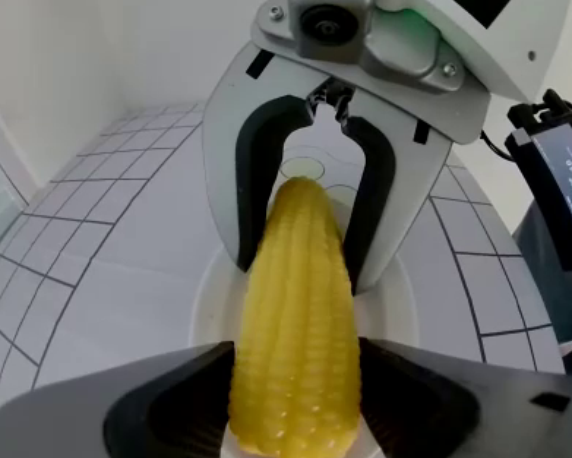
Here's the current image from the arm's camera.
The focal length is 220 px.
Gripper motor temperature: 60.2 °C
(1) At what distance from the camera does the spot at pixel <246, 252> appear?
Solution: 0.114 metres.
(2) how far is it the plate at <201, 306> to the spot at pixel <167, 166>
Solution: 0.193 metres.
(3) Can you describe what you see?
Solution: A yellow corn cob is held between gripper fingers above a round white plate, on a white surface marked with black grid lines.
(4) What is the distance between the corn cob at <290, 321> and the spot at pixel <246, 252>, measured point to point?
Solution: 0.047 metres.
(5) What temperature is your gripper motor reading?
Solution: My gripper motor is reading 60.2 °C.
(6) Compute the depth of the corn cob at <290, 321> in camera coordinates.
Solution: 0.078 metres.
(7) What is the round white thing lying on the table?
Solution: It looks like a plate.
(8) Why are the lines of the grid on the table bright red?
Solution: They're not red; they're black.
